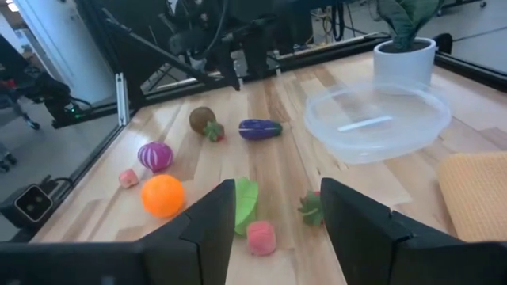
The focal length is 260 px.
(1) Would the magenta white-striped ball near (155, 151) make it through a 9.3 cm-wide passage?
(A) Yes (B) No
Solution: (A) Yes
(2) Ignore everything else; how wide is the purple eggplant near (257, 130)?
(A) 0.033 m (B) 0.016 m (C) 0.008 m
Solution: (A) 0.033 m
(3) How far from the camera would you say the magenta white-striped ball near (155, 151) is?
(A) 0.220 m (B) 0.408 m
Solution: (B) 0.408 m
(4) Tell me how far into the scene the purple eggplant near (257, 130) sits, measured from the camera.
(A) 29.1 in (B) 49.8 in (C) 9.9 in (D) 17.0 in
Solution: (D) 17.0 in
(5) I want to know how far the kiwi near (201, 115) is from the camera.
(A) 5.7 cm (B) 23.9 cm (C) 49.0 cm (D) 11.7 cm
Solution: (C) 49.0 cm
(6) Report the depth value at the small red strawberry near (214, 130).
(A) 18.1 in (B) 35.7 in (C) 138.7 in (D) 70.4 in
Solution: (A) 18.1 in
